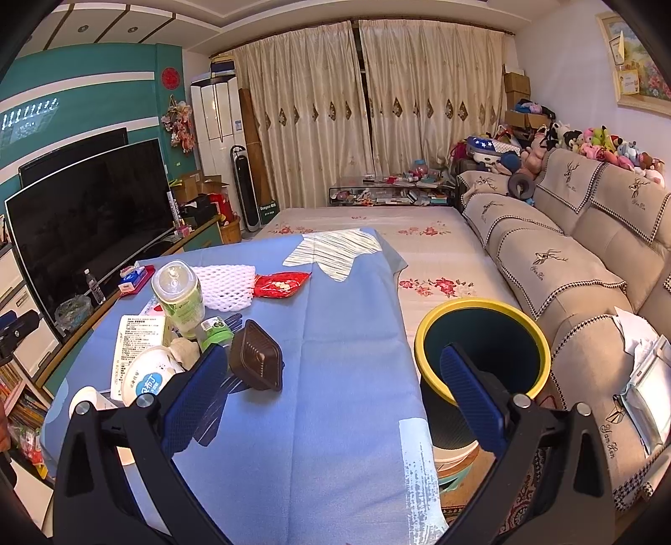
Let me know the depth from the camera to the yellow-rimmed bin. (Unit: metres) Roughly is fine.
0.44
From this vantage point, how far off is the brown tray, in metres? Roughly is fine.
0.25
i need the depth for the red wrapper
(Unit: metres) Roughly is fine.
0.43
